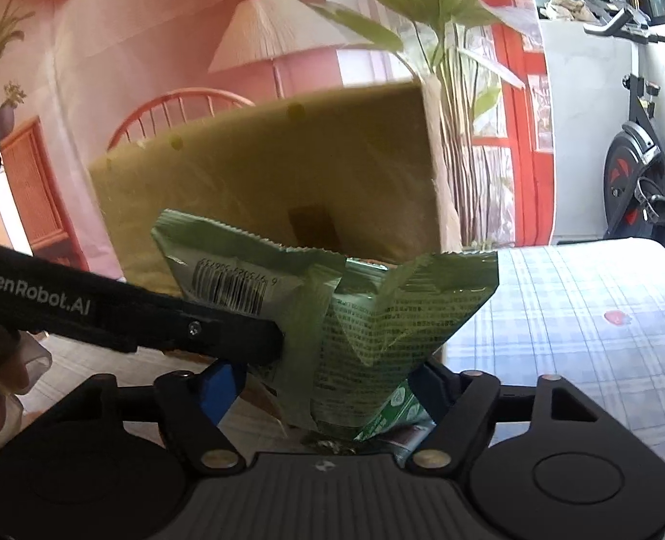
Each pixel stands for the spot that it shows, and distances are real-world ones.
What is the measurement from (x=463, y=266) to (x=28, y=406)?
49.0 centimetres

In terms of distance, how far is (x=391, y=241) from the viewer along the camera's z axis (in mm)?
214

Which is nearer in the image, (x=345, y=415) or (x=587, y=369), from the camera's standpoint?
(x=345, y=415)

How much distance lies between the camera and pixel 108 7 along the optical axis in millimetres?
465

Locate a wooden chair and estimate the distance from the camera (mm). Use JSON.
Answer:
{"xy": [178, 109], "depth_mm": 570}

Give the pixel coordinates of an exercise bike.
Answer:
(641, 186)

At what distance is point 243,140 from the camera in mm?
205

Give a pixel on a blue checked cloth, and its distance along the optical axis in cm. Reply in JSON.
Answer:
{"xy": [593, 332], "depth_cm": 26.4}

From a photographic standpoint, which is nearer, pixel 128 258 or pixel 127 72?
pixel 128 258

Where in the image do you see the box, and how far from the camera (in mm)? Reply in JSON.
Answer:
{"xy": [279, 177], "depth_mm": 212}

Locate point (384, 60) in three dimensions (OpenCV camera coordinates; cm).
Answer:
(8.9, -35.1, 53.2)

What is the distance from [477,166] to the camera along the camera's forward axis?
0.59 m

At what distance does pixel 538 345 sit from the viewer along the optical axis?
27.2 centimetres

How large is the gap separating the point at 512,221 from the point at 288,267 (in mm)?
611

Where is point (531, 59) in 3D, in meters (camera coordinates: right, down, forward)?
(0.366, -0.382, 0.505)

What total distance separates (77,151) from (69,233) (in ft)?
0.64

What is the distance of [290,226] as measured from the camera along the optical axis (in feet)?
0.75

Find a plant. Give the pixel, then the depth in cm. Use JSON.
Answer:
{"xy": [430, 18], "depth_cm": 48.9}

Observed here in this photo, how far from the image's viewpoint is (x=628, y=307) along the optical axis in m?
0.27

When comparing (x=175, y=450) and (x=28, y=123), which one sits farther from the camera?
(x=28, y=123)

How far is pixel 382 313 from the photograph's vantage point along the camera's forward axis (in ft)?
0.44

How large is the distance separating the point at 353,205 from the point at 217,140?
0.10 m
